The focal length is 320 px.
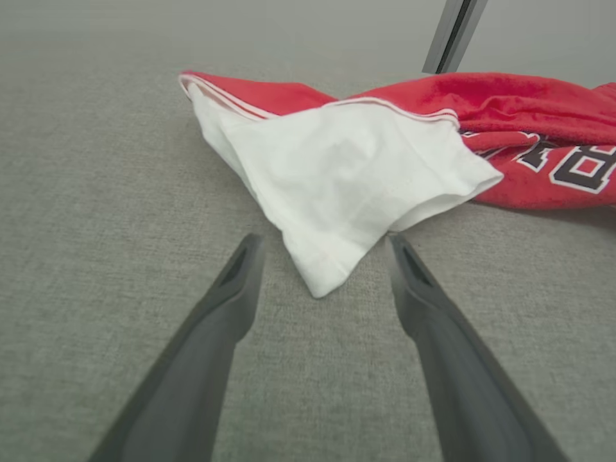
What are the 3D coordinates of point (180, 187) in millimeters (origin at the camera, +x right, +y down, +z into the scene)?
(-67, -24, 172)

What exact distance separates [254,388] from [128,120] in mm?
187

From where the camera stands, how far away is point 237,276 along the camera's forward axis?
0.275 feet

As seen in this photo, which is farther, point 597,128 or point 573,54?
point 573,54

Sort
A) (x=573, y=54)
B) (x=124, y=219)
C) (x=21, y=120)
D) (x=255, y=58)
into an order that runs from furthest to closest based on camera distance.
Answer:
(x=573, y=54), (x=255, y=58), (x=21, y=120), (x=124, y=219)

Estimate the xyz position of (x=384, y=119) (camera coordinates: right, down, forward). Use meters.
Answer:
(0.040, -0.058, 0.157)

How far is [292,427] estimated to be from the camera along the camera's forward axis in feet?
0.357

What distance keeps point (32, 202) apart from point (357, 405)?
0.178 metres

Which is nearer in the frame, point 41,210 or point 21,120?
point 41,210

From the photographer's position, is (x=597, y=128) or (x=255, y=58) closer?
(x=597, y=128)

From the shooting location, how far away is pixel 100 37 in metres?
0.317

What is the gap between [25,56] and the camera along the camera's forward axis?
280 mm

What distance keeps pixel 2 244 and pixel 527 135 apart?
0.920 ft

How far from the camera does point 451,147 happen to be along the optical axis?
159mm

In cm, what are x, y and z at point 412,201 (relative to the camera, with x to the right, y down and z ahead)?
(4.6, -1.3, 13.5)

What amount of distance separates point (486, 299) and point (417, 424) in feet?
0.213

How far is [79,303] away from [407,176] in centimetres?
14.6

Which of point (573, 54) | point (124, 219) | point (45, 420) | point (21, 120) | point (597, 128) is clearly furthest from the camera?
point (573, 54)

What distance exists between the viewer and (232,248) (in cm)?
14.9

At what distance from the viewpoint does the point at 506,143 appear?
0.174 metres

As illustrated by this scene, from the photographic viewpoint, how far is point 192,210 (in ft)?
0.532

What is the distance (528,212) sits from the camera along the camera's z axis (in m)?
0.175

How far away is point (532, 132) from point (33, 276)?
0.272 metres
